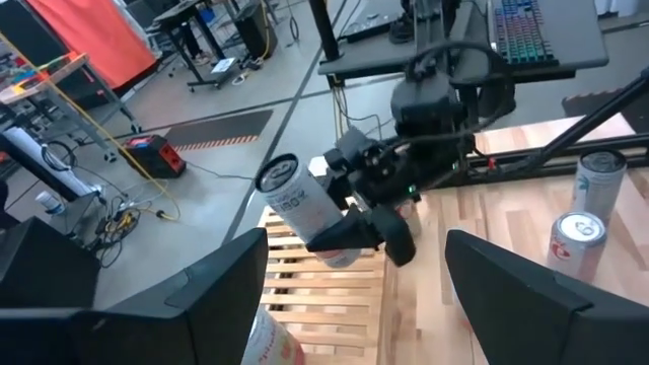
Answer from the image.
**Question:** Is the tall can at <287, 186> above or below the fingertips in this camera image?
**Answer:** above

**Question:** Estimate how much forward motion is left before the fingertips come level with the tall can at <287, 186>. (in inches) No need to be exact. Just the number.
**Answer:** 8

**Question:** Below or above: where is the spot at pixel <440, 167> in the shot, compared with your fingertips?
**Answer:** above

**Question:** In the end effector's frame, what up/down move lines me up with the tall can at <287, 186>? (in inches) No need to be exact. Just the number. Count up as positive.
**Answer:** -2

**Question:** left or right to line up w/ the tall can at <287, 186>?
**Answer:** left

